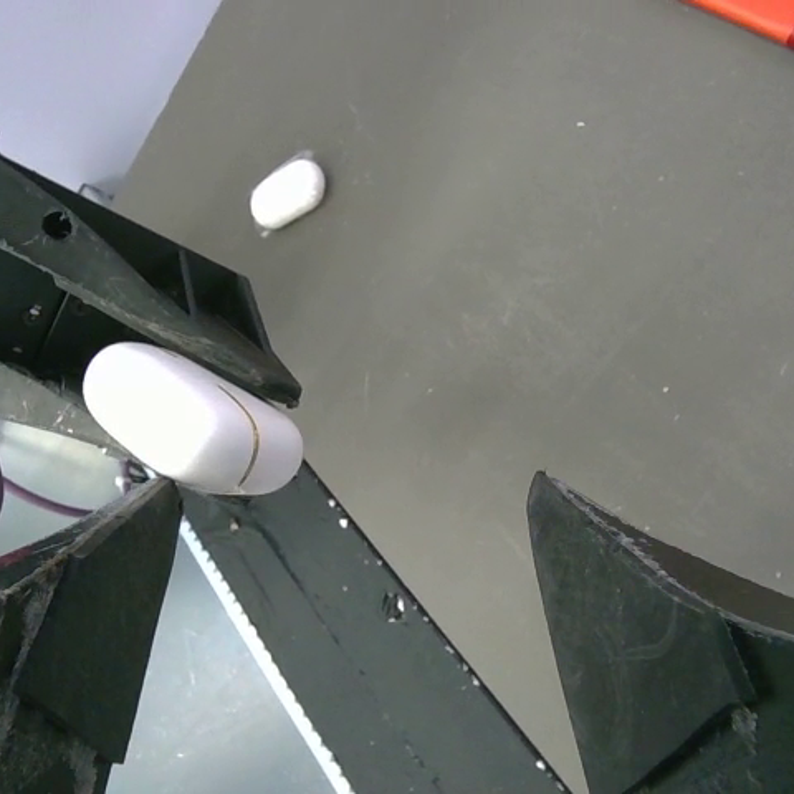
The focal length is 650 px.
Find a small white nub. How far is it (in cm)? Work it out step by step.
Pixel: (291, 191)
Opposite edges: (254, 216), (321, 171)
Span in pixels = sqrt((321 - 254)^2 + (216 - 171)^2) = 81 px
Physical span ≈ 6.4 cm
Depth = focal length * physical span / span in pixels = 650 * 6.4 / 81 = 51.4 cm
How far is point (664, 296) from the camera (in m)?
0.346
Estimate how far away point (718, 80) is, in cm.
34.4
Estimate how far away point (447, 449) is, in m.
0.409
